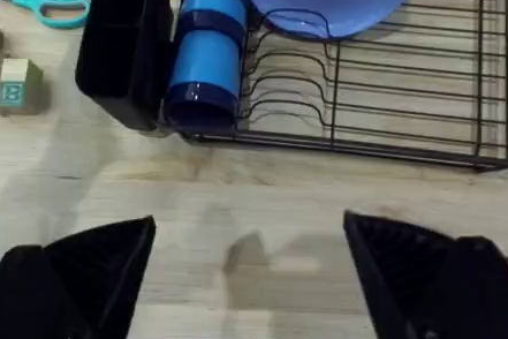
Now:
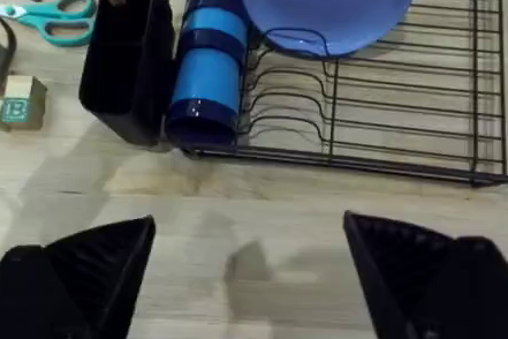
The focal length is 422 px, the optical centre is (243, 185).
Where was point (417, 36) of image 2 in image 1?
[421, 17]
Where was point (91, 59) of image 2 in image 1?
[87, 41]
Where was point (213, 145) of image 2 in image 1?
[213, 130]
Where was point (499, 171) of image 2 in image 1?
[503, 155]
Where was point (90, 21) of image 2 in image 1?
[86, 2]
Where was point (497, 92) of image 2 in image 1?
[501, 75]
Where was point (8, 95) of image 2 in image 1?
[4, 78]
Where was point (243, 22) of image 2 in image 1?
[243, 3]
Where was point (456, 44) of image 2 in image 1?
[461, 25]
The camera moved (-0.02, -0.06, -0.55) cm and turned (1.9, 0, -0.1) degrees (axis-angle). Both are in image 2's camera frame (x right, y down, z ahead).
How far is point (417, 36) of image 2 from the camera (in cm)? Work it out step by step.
Match in image 1: (421, 17)
Lens distortion: small
Corrected for the turn = (421, 17) rotated by (-1.9, 0, 0.1) degrees = (419, 33)
Disparity in y = 33 - 36 = -3 px, too small to triangulate
Estimated depth ~ 52.9 cm
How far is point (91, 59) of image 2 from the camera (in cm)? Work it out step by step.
Match in image 1: (87, 41)
Lens distortion: small
Corrected for the turn = (87, 41) rotated by (-1.9, 0, 0.1) degrees = (89, 56)
Disparity in y = 56 - 59 = -3 px, too small to triangulate
Estimated depth ~ 39.8 cm
